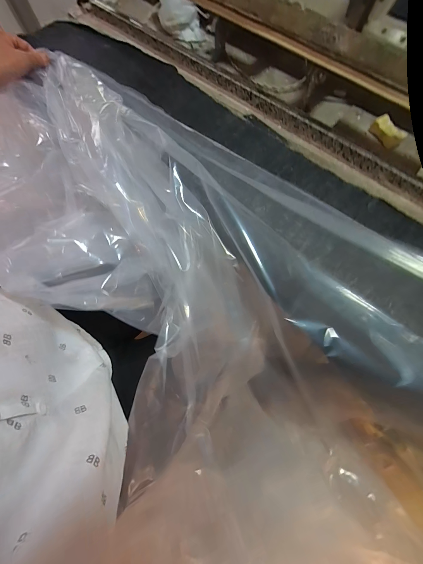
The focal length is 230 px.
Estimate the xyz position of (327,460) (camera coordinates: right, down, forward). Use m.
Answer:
(0.279, 0.431, 0.566)

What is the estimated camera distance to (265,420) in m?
0.697

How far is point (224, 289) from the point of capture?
34.0 centimetres

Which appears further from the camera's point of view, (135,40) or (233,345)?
(135,40)

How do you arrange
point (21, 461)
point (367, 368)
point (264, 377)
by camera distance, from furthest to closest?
point (264, 377)
point (367, 368)
point (21, 461)

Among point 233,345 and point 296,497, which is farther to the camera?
point 296,497

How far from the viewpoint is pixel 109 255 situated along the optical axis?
30.8 cm

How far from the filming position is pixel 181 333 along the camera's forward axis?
33.2 centimetres

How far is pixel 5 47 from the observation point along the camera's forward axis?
0.370 meters

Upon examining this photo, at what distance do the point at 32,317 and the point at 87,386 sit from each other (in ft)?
0.365

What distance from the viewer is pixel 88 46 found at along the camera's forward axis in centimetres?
47.8

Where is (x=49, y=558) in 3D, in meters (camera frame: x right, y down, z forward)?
(-0.107, 0.182, 0.154)

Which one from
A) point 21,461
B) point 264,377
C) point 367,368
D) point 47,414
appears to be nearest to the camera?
point 21,461

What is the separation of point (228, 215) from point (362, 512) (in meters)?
0.637

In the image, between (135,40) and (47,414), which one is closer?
(47,414)

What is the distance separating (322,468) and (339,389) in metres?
0.201

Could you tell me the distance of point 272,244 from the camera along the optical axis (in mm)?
336

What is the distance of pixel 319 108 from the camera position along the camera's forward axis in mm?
423

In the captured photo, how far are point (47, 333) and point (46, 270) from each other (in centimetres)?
9.3

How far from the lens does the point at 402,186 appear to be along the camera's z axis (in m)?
0.349

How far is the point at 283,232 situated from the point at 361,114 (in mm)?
254

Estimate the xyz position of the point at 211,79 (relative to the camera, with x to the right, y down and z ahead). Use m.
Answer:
(0.000, -0.372, 0.430)

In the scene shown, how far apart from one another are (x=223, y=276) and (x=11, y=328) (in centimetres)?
25.3
